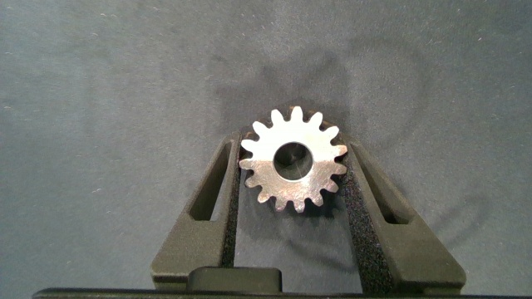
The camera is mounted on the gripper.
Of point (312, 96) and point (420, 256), point (312, 96) is lower.
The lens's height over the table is 5.0 inches.
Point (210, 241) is 2.5 inches above the table.
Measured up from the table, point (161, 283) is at 2.8 inches.
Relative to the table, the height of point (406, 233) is 2.3 inches.
